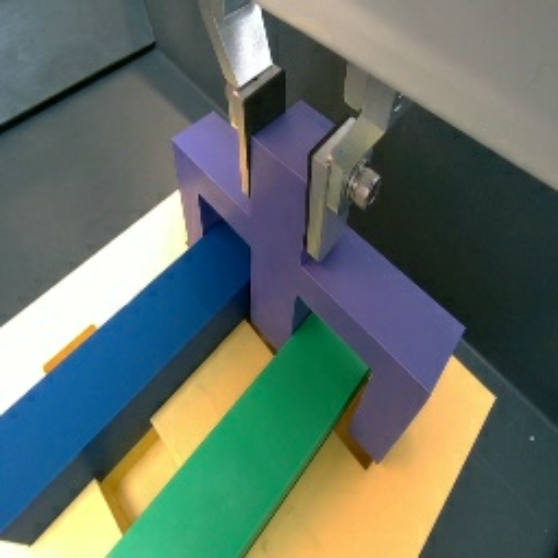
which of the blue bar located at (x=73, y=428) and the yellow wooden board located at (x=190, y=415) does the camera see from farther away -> The yellow wooden board
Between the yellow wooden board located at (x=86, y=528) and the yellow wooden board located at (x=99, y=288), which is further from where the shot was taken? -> The yellow wooden board located at (x=99, y=288)
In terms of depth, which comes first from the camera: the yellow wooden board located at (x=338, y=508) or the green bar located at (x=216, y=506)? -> The green bar
